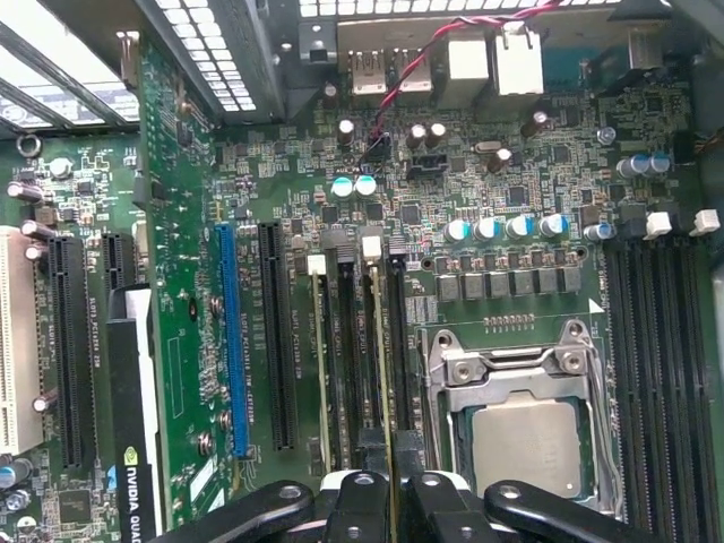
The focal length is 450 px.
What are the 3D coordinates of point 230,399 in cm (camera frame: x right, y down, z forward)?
(-4.9, 4.6, 16.9)

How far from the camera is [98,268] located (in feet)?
0.59

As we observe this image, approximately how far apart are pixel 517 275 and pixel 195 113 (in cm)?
13.6

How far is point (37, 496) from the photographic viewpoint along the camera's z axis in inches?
7.00

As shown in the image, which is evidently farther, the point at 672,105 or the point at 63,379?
the point at 672,105

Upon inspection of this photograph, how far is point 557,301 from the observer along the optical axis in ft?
0.62

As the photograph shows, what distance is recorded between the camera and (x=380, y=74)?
0.566 ft

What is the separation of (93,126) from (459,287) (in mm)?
161

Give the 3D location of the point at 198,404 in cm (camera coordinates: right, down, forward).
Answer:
(-4.9, 3.8, 13.6)

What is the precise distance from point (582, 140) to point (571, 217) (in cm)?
3.4

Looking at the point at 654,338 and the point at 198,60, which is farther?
the point at 654,338

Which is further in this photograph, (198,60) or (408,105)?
(408,105)

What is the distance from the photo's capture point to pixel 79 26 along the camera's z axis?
111mm

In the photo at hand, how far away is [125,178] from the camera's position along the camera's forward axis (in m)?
0.18

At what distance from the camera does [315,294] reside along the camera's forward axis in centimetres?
16.7

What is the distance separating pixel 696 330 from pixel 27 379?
0.896 feet

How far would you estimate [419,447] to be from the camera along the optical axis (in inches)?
5.51

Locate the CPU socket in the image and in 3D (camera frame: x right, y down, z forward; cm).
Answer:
(526, 434), at (6.7, 6.3, 18.0)
